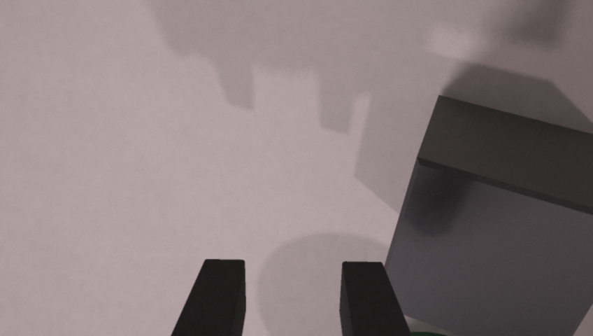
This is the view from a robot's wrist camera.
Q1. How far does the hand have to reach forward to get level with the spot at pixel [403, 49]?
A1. 4.8 cm.

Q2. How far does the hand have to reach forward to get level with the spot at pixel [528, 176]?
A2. 0.5 cm.

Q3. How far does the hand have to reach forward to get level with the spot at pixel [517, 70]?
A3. 3.8 cm.

